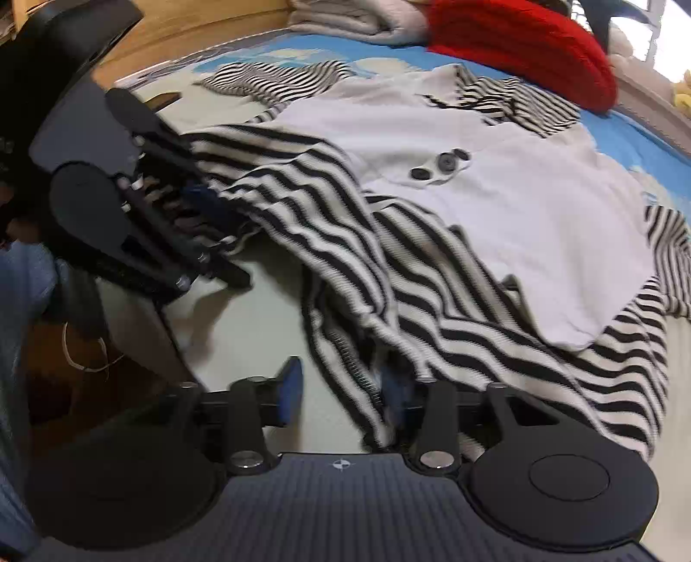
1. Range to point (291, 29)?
Approximately 94.0 centimeters
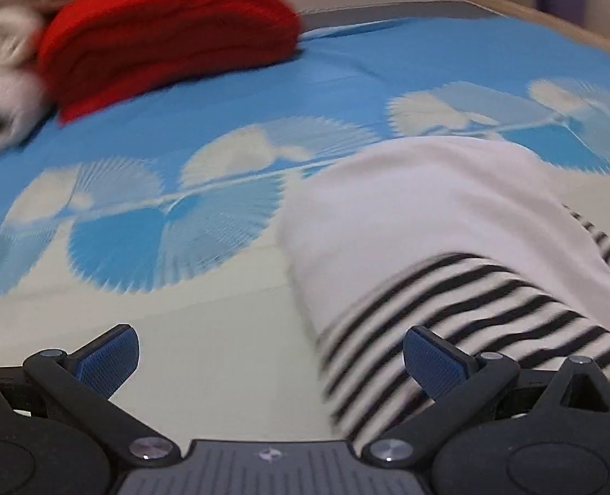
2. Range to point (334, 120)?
Approximately 59.6 centimeters
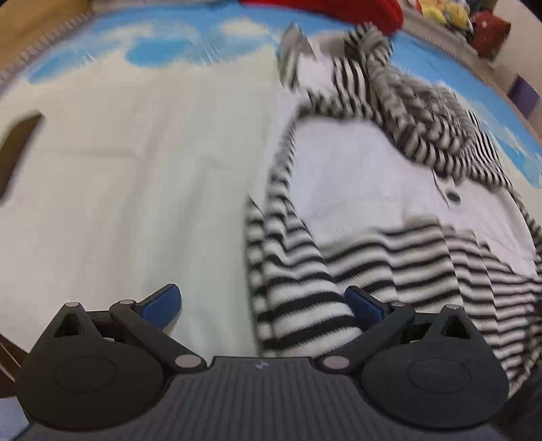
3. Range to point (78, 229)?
Approximately 18.3 centimeters
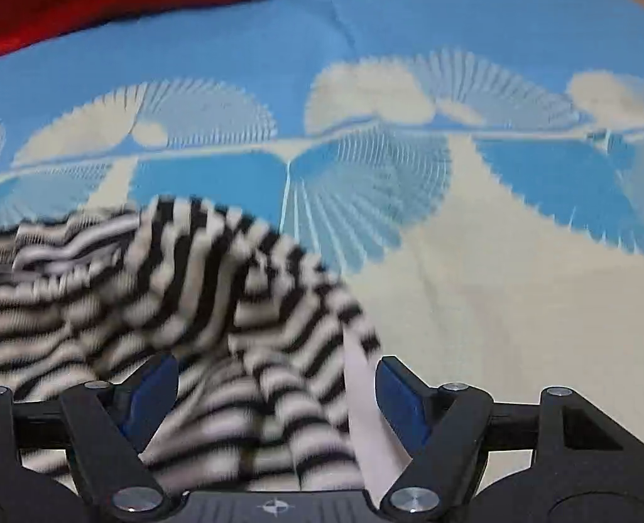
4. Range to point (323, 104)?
Approximately 42.2 centimeters
